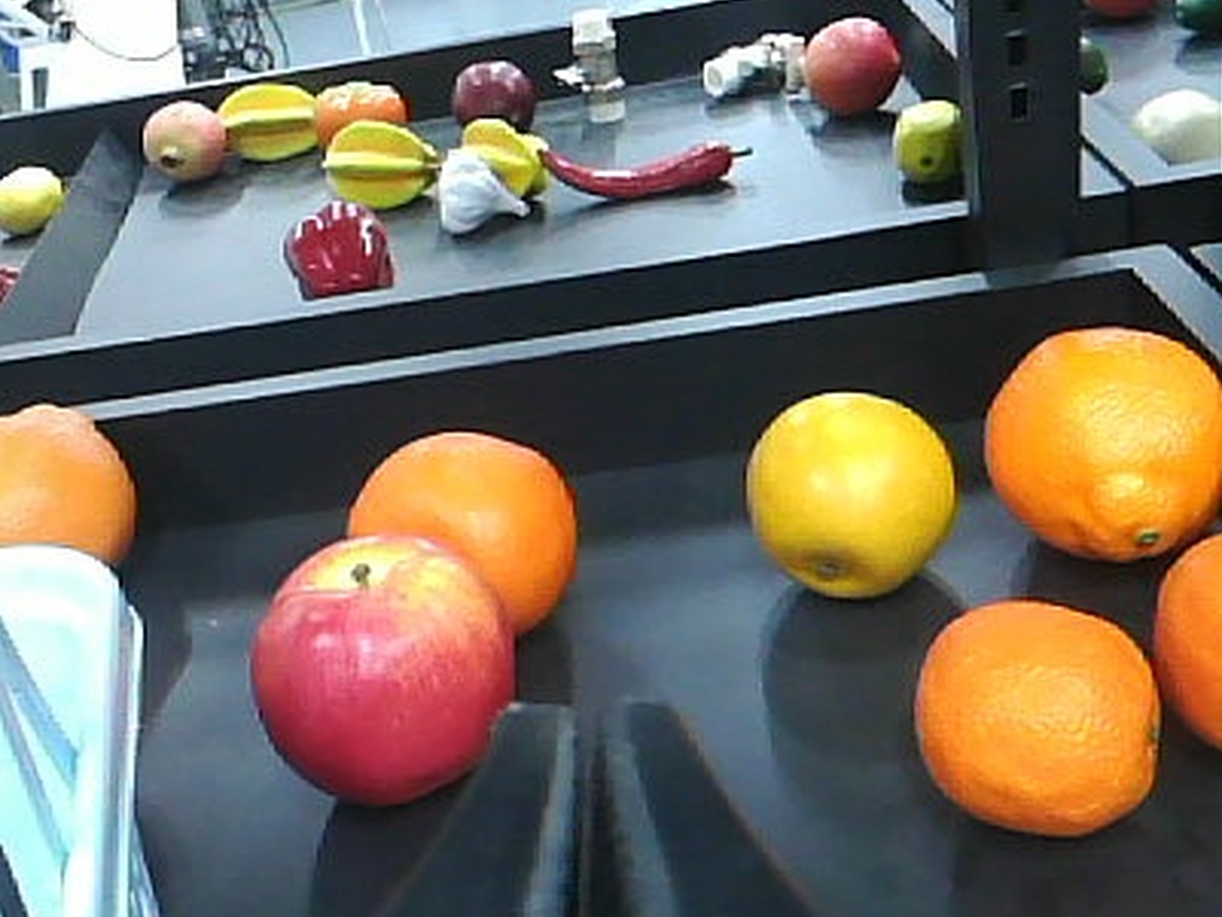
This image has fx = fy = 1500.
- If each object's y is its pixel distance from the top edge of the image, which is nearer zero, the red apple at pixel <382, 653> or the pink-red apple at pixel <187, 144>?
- The pink-red apple.
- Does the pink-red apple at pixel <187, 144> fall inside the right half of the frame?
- No.
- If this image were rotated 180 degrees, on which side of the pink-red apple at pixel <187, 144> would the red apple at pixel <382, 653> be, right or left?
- Left.
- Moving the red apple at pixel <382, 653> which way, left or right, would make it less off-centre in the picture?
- Right.
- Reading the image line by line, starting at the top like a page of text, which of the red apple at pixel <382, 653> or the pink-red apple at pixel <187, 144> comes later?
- The red apple.
